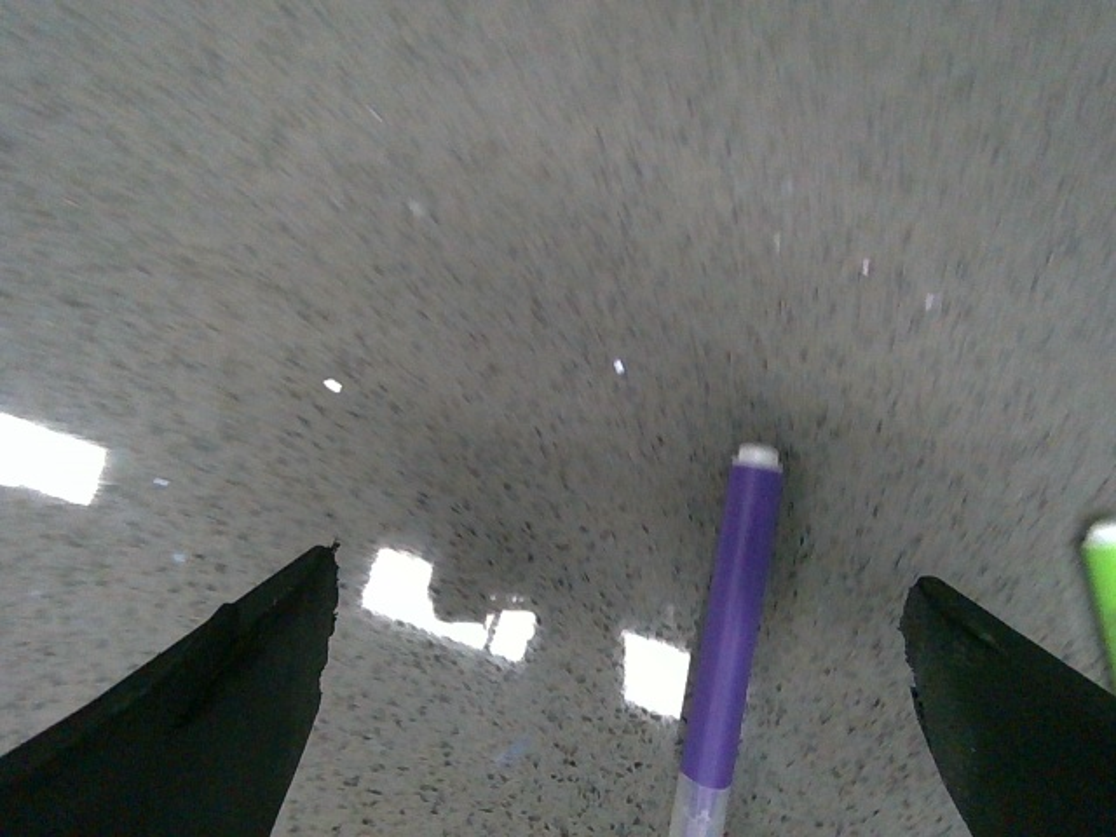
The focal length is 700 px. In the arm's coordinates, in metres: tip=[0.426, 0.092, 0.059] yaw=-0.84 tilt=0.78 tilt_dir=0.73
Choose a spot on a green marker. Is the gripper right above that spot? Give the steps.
Green marker: at (1099, 548)
Spot straight below the gripper: (575, 592)
Gap right in the picture ≈ 0.157 m
Gap up in the picture ≈ 0.016 m
Picture right, in the arm's axes = (cos(yaw), sin(yaw)) = (cos(-0.84), sin(-0.84)) = (0.667, -0.745)
Picture up, in the arm's axes = (-sin(yaw), cos(yaw)) = (0.745, 0.667)
Move = gap right × picture right + gap up × picture up = 0.157 × (0.667, -0.745) + 0.016 × (0.745, 0.667) = (0.117, -0.106) m
Target = tip + move = (0.426, 0.092) + (0.117, -0.106) = (0.543, -0.014) m
Distance to move = √(0.117² + (-0.106)²) = 0.158 m
Lined up (within 0.02 m)? 0.158 ≥ 0.02, so no
